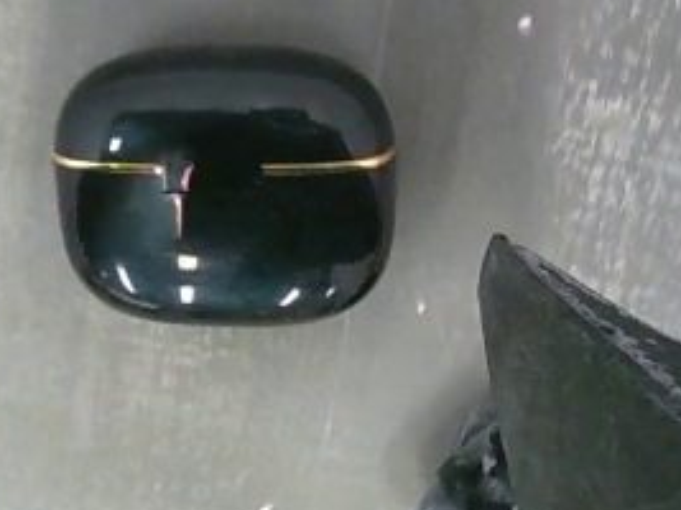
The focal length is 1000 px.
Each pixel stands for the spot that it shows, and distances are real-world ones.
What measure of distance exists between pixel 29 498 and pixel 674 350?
0.140 meters

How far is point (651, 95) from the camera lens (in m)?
0.164

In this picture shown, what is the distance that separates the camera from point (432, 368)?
0.186 meters

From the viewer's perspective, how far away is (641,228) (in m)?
0.173

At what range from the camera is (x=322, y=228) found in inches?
6.08

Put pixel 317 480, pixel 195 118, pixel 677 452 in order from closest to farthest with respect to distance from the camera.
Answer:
pixel 677 452 < pixel 195 118 < pixel 317 480

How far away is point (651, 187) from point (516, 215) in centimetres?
2.2

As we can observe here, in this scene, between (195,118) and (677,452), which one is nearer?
(677,452)

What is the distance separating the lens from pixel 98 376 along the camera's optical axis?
7.45 inches

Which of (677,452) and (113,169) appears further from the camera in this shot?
(113,169)

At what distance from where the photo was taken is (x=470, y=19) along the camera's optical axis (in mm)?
159

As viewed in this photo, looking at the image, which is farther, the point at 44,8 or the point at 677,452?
the point at 44,8

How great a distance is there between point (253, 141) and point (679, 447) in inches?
3.20

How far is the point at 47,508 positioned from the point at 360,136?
0.105 m

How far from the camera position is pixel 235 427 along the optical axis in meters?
0.193

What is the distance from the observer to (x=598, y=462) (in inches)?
4.22

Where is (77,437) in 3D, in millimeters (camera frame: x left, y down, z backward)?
(51, 35, -195)

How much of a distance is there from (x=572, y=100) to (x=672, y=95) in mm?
16

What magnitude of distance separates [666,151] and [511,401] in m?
0.056

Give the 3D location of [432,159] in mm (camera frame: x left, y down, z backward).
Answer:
(-15, -16, -169)

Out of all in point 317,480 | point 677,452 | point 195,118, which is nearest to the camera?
point 677,452

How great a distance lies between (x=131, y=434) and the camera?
194 millimetres

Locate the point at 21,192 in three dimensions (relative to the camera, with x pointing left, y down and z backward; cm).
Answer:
(5.7, -1.1, -17.4)
